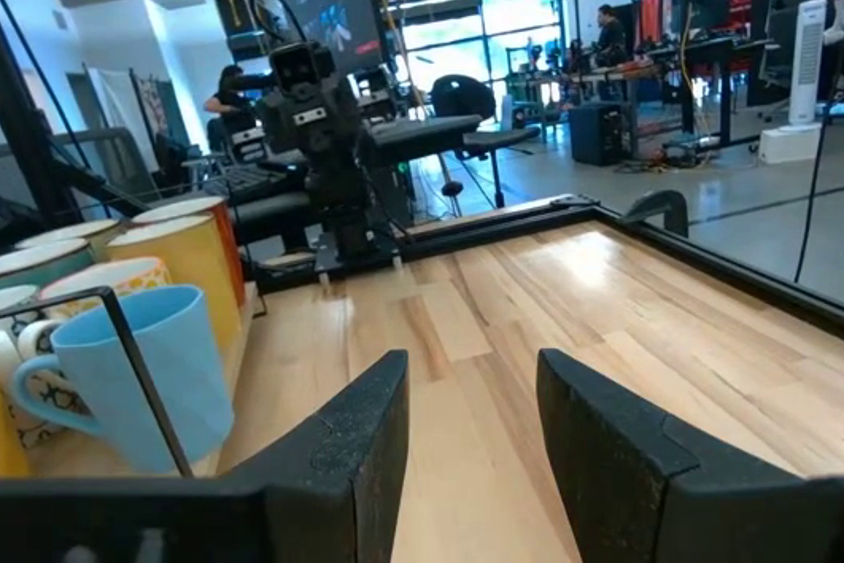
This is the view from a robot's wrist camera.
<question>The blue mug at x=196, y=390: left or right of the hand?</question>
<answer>Left.</answer>
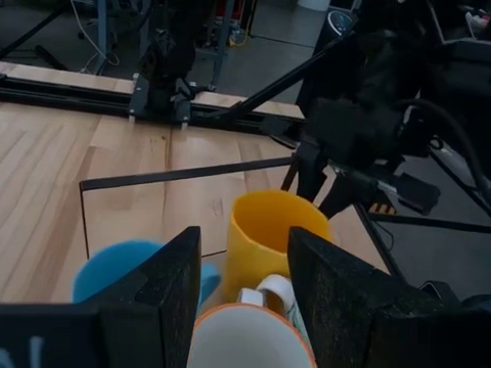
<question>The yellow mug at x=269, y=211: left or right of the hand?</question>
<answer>Right.</answer>
